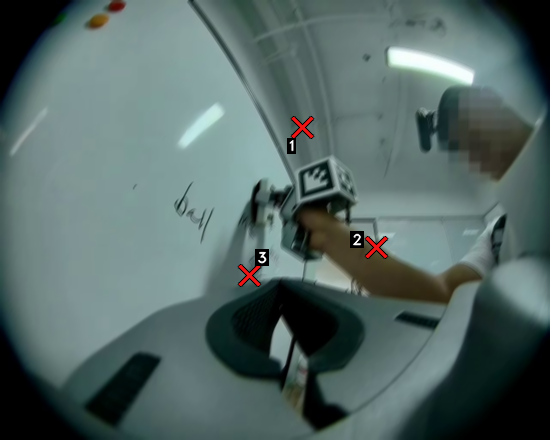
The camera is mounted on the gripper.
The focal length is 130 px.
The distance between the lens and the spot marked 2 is 162 mm.
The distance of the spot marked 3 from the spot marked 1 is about 2219 mm.
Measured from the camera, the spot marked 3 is 282 mm away.
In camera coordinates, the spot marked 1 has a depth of 1792 mm.
